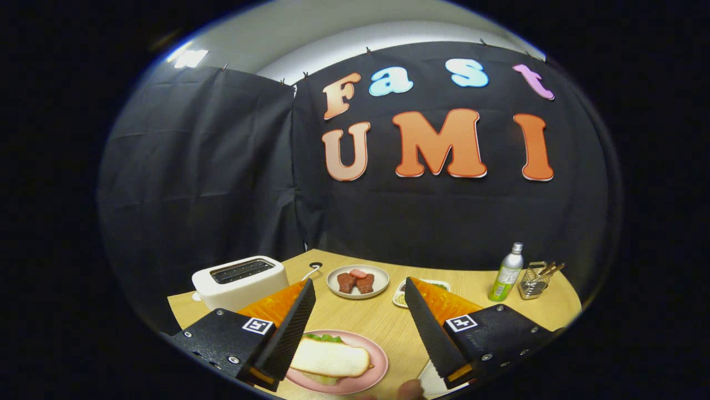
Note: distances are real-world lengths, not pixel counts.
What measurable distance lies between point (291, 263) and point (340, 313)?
396 mm

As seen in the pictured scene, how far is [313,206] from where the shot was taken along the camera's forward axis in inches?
46.45

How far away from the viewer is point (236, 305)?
9.10 inches

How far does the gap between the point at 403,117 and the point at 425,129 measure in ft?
0.427

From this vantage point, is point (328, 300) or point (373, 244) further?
point (373, 244)

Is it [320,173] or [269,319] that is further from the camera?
[320,173]

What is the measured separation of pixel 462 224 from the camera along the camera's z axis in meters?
0.657

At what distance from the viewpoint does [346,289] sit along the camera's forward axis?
1.589 feet

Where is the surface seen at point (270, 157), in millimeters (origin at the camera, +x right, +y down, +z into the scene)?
(-587, -376, 1058)

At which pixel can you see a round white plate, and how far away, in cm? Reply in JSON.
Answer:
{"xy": [358, 281], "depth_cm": 53.4}

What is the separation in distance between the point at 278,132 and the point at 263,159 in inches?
10.43

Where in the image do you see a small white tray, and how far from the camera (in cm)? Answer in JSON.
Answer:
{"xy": [399, 293], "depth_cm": 45.9}

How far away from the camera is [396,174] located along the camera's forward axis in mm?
807

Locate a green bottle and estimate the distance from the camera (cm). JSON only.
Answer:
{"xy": [507, 273], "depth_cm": 30.5}

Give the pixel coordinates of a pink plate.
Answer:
(373,373)

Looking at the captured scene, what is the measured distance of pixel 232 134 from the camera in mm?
801

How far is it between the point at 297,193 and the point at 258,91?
94.0 centimetres

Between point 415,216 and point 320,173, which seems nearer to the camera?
point 415,216

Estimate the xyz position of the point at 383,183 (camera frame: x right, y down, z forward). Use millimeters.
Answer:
(109, -129, 855)

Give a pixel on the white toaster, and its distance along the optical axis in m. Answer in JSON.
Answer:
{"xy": [239, 280], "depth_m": 0.264}

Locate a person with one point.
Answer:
(411, 390)

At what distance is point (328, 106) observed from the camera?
0.986 meters

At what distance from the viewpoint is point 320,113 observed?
1039 mm
